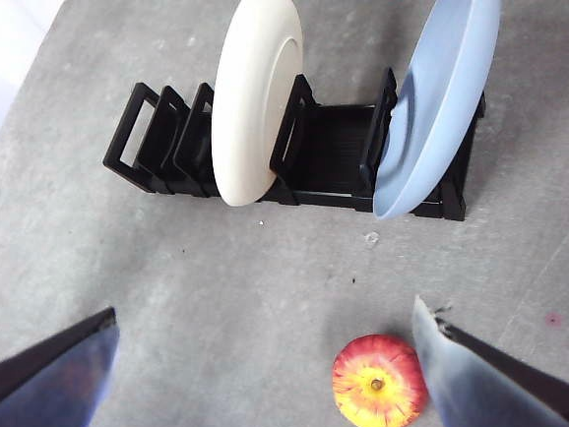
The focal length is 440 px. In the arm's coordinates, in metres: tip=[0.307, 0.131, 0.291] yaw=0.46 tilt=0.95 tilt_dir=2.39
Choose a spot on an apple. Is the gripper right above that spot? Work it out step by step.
Apple: pixel (377, 385)
Where the gripper would land: (404, 409)
Error right in the image ≈ -0.015 m
Error up in the image ≈ 0.016 m
Image right, in the arm's axes = (cos(yaw), sin(yaw)) = (cos(0.46), sin(0.46)) = (0.896, 0.444)
Image up, in the arm's axes = (-sin(yaw), cos(yaw)) = (-0.444, 0.896)
Move = error right · image right + error up · image up = -0.015 · (0.896, 0.444) + 0.016 · (-0.444, 0.896) = (-0.021, 0.008) m
New position = tip + move = (0.307, 0.131) + (-0.021, 0.008) = (0.286, 0.139) m
Length of the move = √((-0.021)² + 0.008²) = 0.022 m
Lined up (within 0.02 m)? 0.022 ≥ 0.02, so no
